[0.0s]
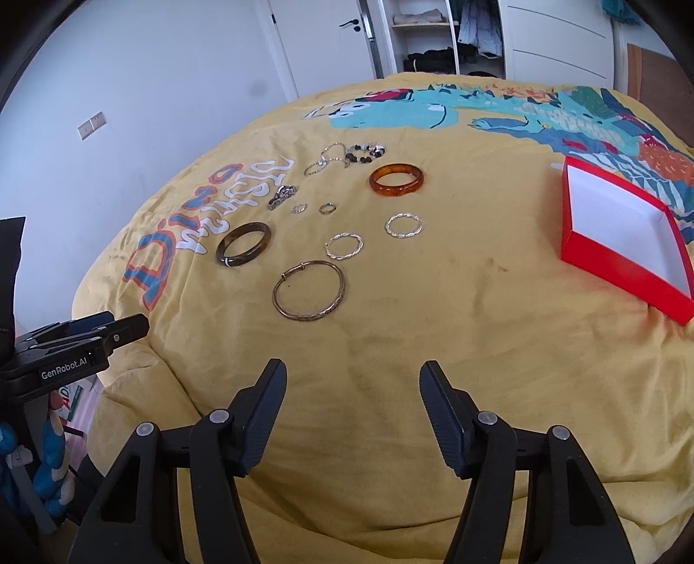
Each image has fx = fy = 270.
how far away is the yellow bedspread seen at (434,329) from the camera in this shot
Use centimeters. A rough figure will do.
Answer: 20 centimetres
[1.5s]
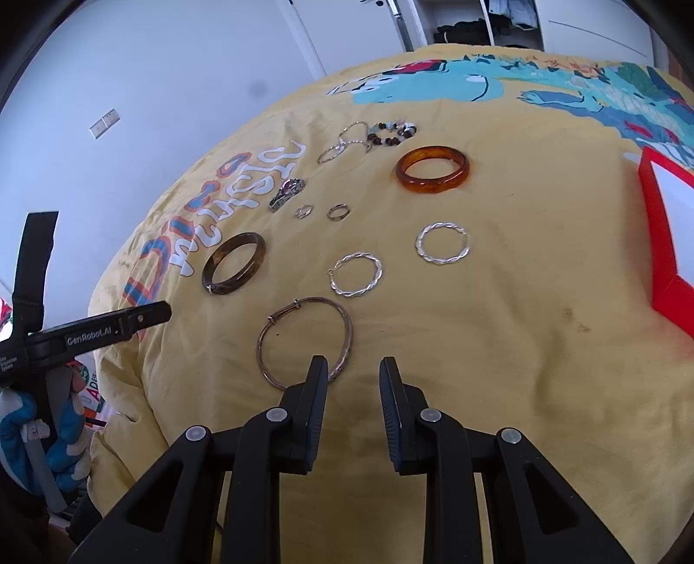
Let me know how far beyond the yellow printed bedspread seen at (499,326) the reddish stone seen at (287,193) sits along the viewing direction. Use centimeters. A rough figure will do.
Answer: 16 centimetres
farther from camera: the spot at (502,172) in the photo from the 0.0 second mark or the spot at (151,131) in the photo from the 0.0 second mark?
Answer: the spot at (151,131) in the photo from the 0.0 second mark
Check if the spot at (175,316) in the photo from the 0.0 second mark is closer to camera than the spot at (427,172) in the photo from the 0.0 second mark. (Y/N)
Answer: Y
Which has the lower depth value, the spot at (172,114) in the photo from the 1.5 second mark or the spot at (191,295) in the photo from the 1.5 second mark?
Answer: the spot at (191,295) in the photo from the 1.5 second mark
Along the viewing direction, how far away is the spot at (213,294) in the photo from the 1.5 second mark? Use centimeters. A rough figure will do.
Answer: 23 centimetres
